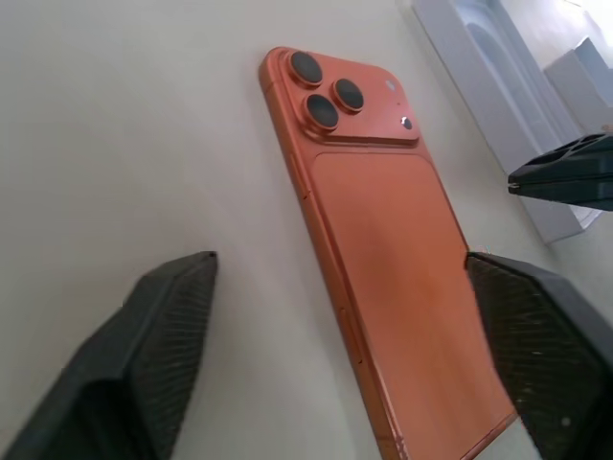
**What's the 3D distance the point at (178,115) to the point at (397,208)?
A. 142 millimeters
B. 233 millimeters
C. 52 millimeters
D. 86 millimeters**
D

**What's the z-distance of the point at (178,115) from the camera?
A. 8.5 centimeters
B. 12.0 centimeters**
B

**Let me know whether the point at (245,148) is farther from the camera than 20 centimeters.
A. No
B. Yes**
A

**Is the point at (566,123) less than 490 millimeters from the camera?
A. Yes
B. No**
A

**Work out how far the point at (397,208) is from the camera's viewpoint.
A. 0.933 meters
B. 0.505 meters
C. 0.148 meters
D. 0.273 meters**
C

